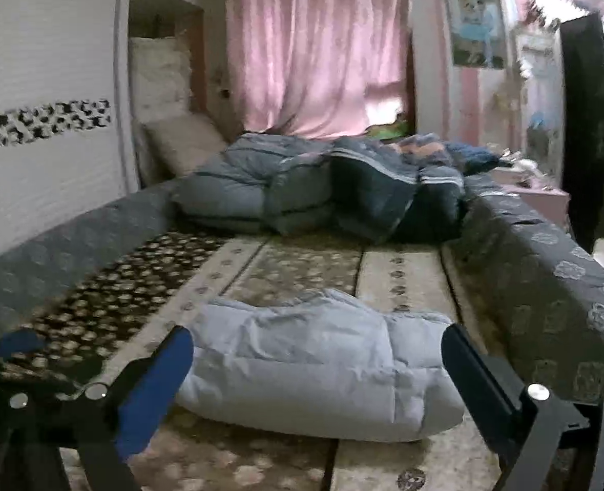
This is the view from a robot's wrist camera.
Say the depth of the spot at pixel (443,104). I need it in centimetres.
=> ~187.0 cm.
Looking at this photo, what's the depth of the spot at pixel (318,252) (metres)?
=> ~1.212 m.
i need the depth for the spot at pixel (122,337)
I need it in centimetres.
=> ~76.4 cm.
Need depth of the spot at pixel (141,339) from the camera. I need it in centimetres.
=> ~76.7 cm.
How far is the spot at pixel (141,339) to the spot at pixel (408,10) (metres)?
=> ~2.379 m.
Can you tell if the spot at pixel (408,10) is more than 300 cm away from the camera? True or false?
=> False.
